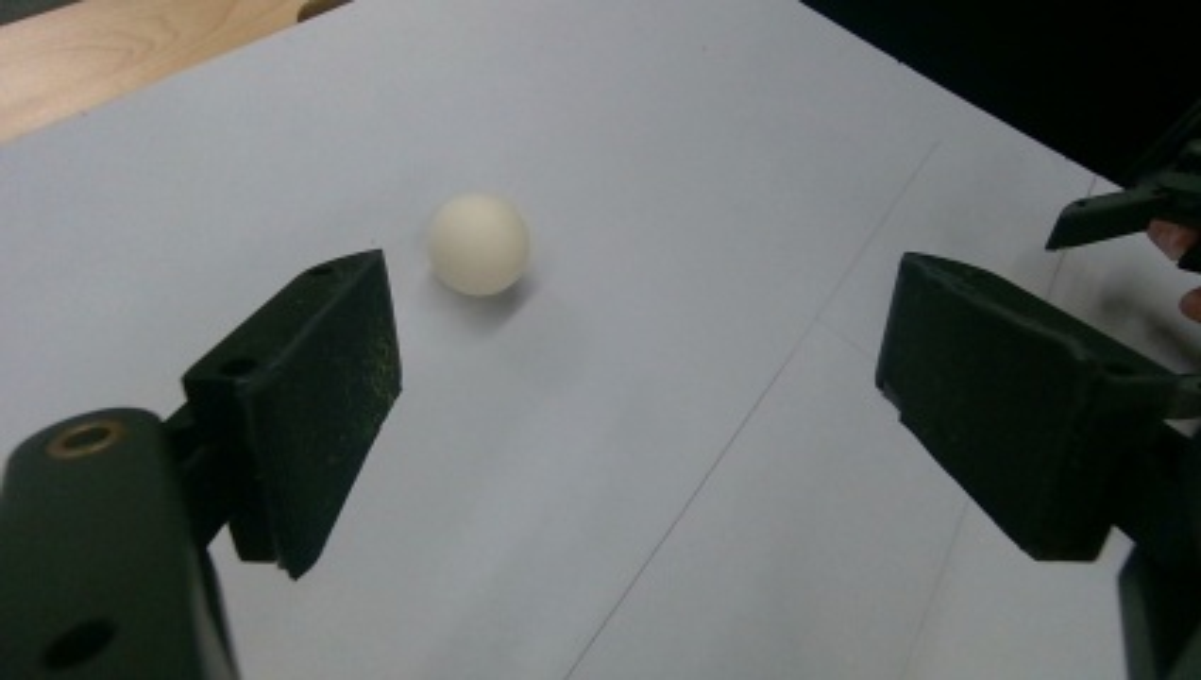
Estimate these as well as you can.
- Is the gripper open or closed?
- It's open.
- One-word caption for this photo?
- Ball
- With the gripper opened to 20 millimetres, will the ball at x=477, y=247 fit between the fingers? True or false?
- false
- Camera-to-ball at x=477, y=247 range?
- ~228 millimetres
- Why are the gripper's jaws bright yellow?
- They aren't; they're dark, nearly black.
